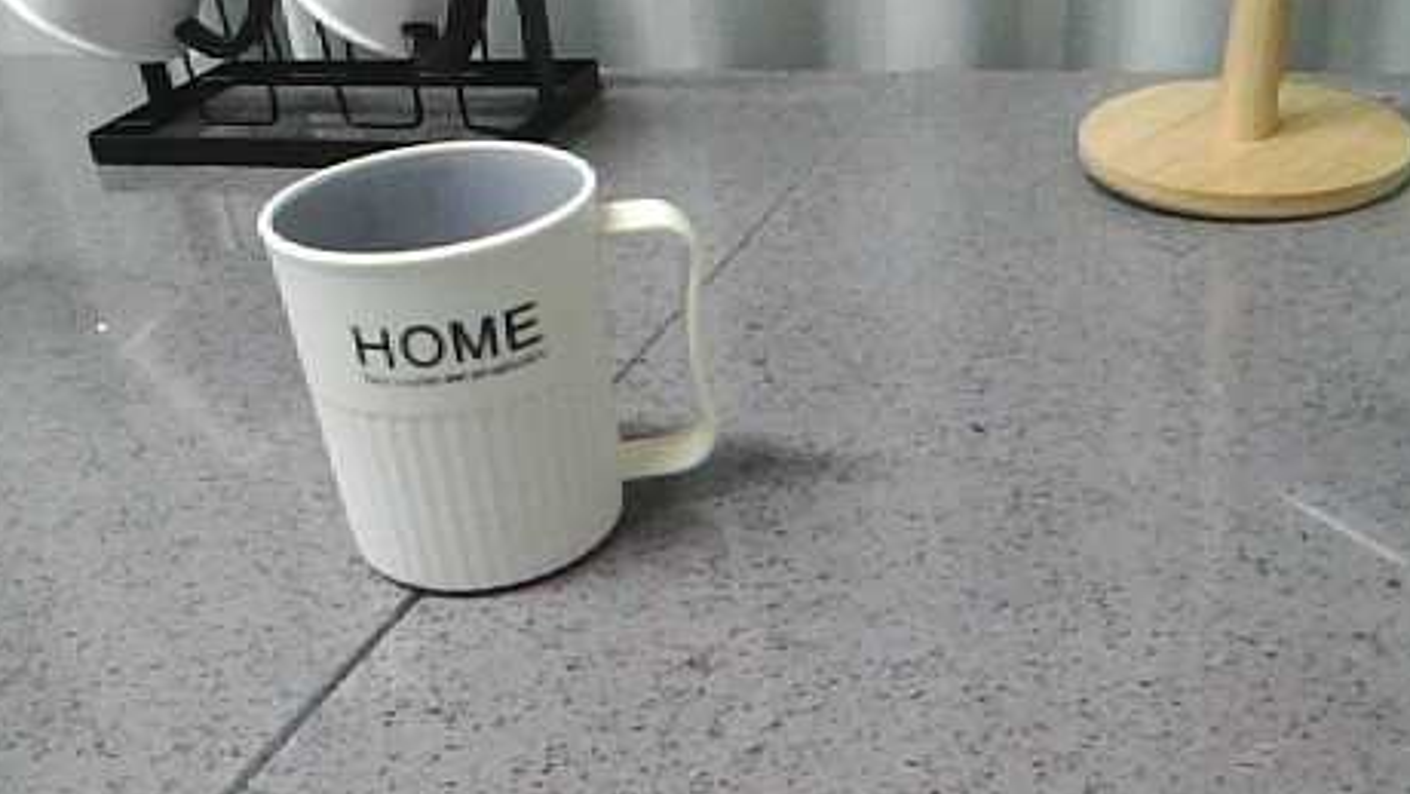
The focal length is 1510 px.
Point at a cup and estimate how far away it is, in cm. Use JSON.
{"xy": [439, 271], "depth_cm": 34.3}
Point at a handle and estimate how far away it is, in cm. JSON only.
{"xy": [663, 455], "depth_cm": 41.9}
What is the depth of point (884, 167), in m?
0.643
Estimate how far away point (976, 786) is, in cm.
31.7
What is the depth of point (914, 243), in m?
0.569
